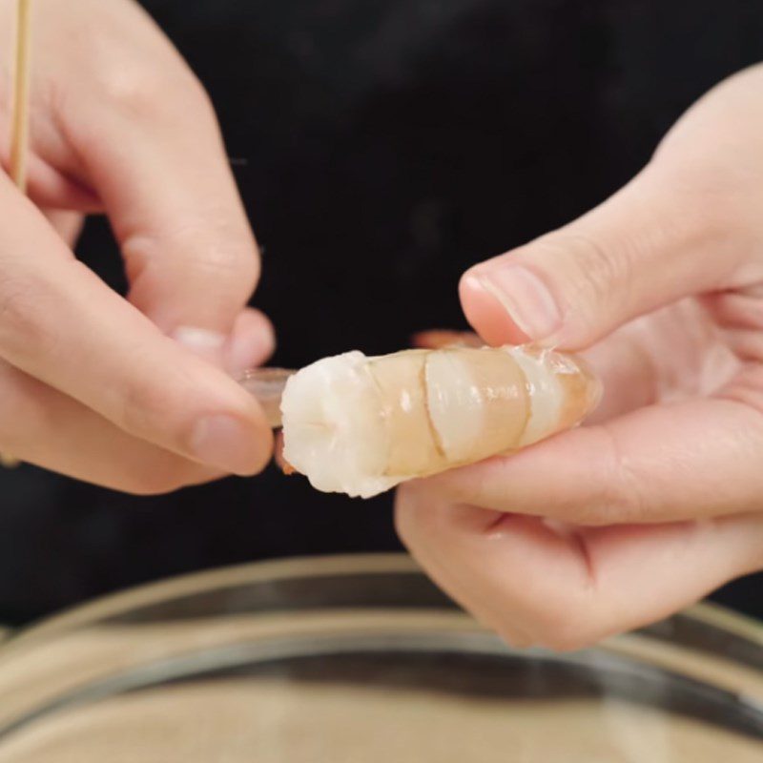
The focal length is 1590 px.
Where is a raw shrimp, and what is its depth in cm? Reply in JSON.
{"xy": [424, 410], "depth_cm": 25.7}
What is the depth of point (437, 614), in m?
0.384
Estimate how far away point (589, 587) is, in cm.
31.4
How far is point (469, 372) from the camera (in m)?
0.264
